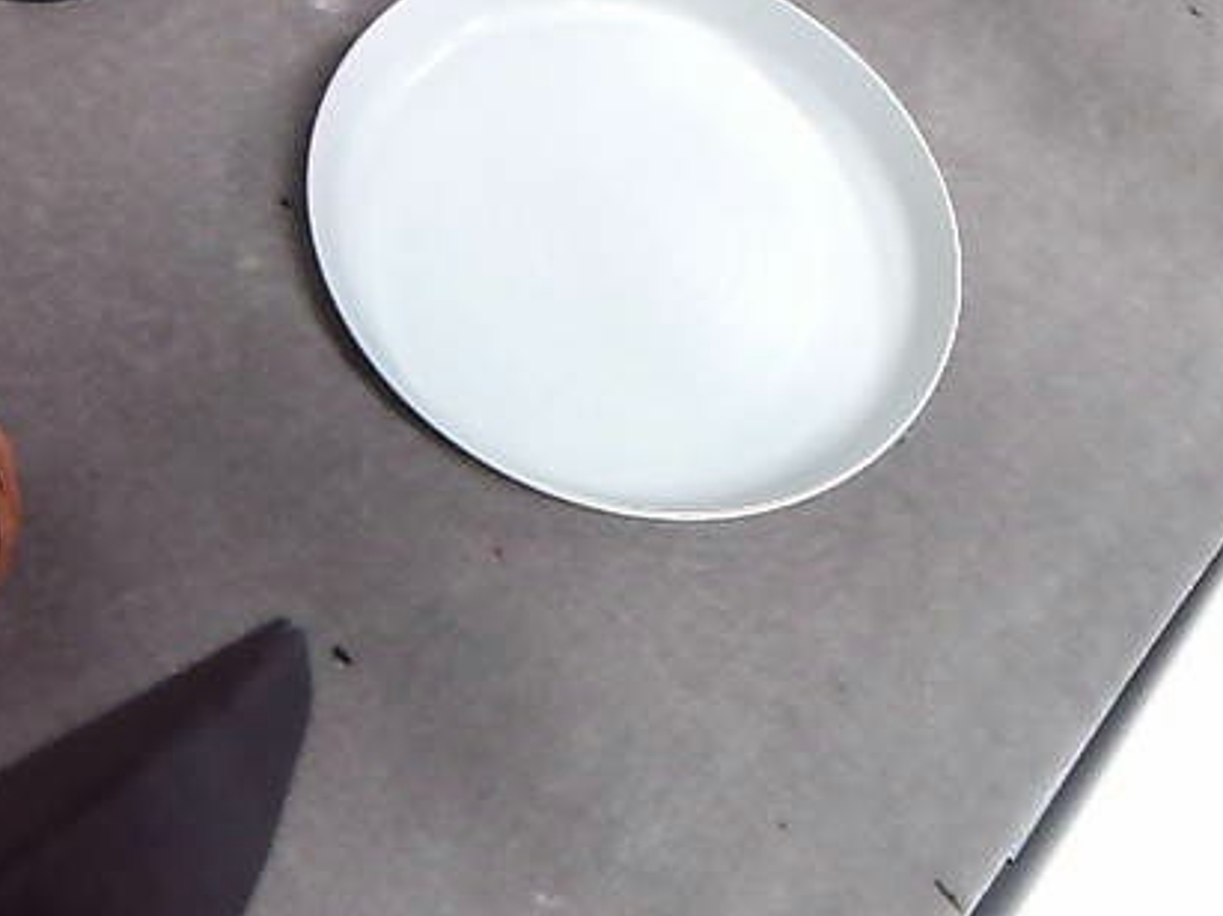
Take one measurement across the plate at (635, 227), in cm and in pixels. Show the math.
Physical size ≈ 18.8 cm
Edges: (332, 80), (936, 382)
Apparent size = √((936 - 332)² + (382 - 80)²) = 675 px
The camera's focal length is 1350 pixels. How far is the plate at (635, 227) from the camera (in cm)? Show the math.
Distance = focal length · physical size / apparent size = 1350 · 18.8 / 675 = 37.6 cm
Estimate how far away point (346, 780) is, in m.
0.30
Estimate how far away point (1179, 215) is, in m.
0.48
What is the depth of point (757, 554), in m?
0.36
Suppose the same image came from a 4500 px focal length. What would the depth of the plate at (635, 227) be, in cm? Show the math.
Distance = focal length · physical size / apparent size = 4500 · 18.8 / 675 = 125.3 cm
